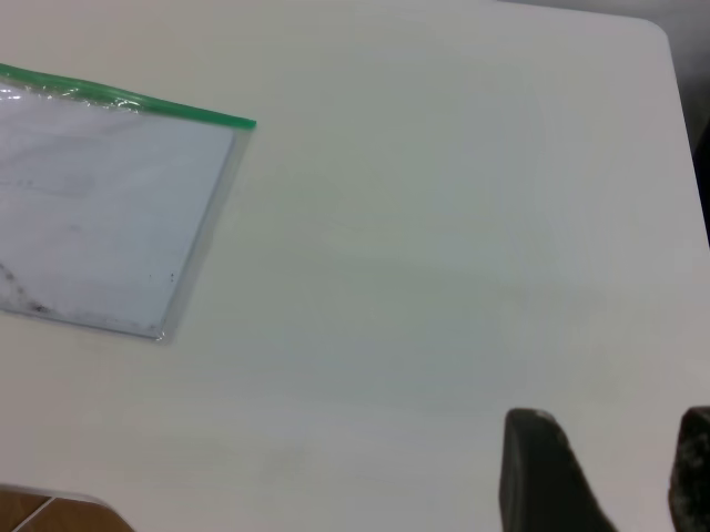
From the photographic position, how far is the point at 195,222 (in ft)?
1.837

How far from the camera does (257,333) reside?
51.0 centimetres

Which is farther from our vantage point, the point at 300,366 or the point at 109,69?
the point at 109,69

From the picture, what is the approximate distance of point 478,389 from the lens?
0.495m

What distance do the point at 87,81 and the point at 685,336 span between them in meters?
0.564

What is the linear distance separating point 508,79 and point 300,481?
1.431 ft

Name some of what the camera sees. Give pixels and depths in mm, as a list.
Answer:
- bag (100, 212): 561 mm

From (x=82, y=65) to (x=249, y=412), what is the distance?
38.8 cm

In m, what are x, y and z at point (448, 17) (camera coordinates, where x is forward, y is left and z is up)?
(0.711, -0.104, 0.267)

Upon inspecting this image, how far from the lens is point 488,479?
46.1 centimetres

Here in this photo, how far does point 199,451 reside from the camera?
46.2 centimetres

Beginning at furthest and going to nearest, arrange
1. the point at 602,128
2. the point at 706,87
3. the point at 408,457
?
the point at 706,87 → the point at 602,128 → the point at 408,457

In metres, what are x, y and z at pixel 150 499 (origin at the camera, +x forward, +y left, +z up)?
(0.444, 0.130, -0.149)

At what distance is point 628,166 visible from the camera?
61.4cm

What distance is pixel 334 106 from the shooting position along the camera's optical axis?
0.637m

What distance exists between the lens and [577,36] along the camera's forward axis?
706mm

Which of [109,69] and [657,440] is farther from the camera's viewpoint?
[109,69]

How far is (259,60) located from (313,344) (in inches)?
12.28
